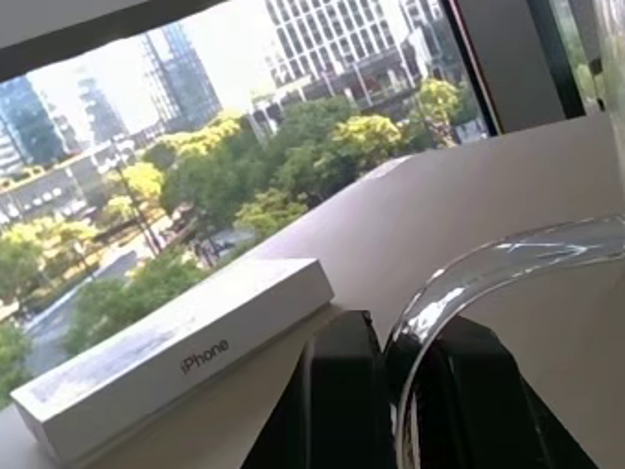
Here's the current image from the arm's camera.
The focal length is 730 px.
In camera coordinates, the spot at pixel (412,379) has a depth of 84 millimetres.
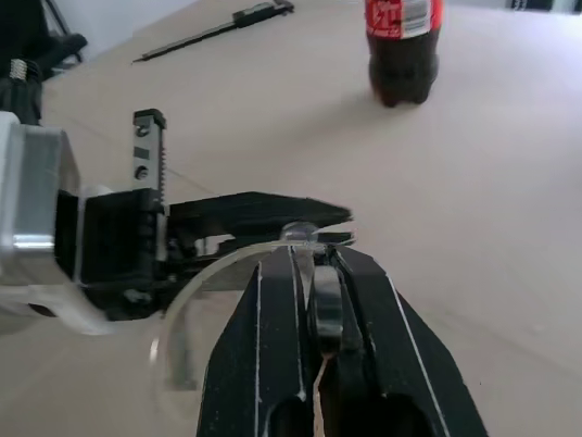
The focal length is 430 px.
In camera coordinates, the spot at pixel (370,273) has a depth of 79 millimetres.
